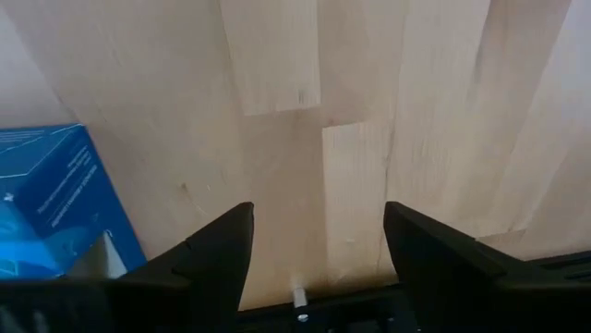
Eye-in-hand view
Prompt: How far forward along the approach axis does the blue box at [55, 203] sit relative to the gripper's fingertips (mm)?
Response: Roughly 29 mm

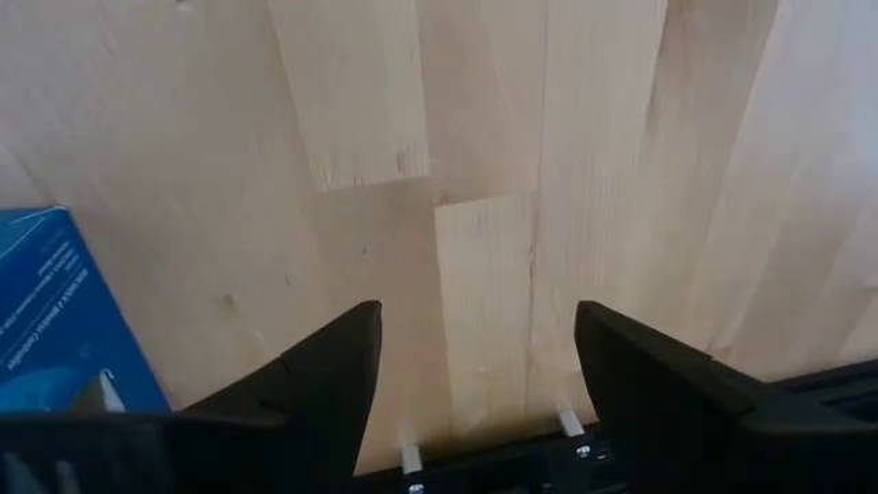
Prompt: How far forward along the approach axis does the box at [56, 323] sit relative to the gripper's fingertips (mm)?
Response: Roughly 35 mm

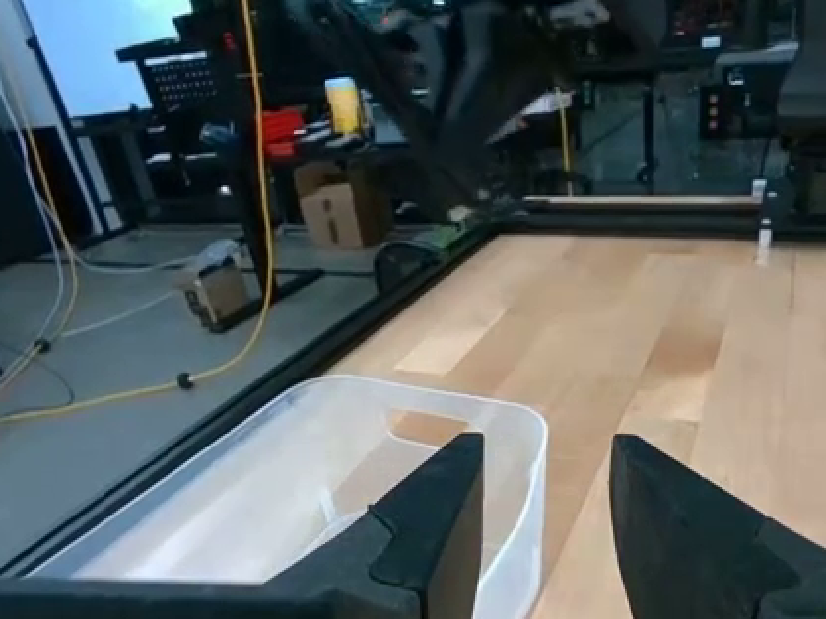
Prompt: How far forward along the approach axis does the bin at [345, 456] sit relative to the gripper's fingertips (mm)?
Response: Roughly 237 mm

